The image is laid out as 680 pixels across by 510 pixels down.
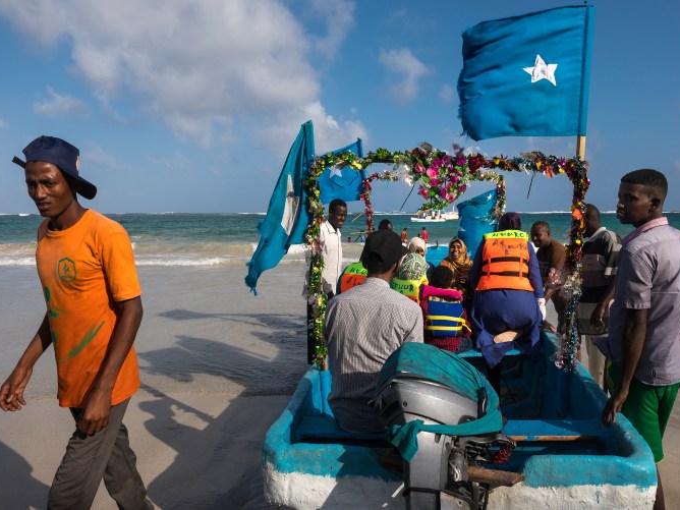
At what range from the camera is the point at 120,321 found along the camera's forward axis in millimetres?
2456

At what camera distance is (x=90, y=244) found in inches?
96.1

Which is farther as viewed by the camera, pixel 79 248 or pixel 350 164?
pixel 350 164

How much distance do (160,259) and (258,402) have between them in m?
18.6

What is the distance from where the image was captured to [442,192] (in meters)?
4.36

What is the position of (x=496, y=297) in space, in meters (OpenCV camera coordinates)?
(1.35, 0.37, 4.29)

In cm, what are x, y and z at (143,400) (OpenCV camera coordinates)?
(-227, 168, 578)

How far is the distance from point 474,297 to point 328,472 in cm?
252

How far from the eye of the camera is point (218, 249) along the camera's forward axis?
89.8 ft

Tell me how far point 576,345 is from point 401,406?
7.68ft

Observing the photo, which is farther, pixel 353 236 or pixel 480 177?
pixel 353 236

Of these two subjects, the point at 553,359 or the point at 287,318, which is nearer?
the point at 553,359

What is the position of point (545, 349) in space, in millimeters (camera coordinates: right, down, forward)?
(1851, 854, 4462)

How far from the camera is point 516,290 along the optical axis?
168 inches

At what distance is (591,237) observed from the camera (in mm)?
5063

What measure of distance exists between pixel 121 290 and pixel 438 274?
3.01 m

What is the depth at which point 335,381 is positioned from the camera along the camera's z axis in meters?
3.01

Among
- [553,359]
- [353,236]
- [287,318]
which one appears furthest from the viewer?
[353,236]

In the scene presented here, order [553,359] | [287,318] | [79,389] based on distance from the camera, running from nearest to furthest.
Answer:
[79,389]
[553,359]
[287,318]

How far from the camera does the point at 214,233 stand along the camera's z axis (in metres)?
45.0

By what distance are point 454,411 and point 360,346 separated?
81 centimetres

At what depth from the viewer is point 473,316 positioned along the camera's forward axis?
4473mm

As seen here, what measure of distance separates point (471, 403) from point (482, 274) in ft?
7.75
